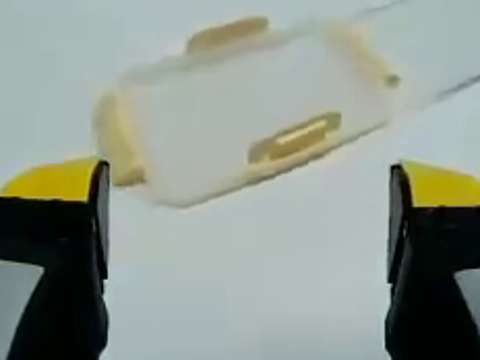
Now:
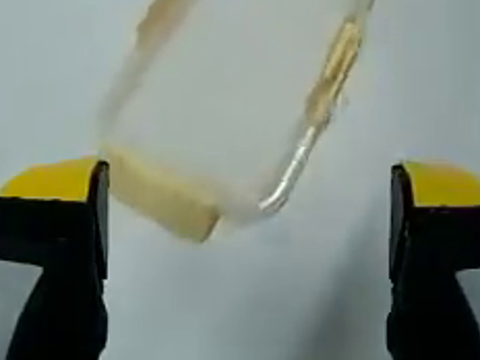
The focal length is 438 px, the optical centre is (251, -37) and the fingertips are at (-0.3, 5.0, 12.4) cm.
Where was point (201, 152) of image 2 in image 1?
[167, 138]
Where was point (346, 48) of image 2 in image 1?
[311, 136]
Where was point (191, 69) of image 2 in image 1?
[207, 89]
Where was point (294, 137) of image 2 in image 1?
[232, 170]
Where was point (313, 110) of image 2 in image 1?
[255, 161]
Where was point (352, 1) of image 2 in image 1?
[354, 119]
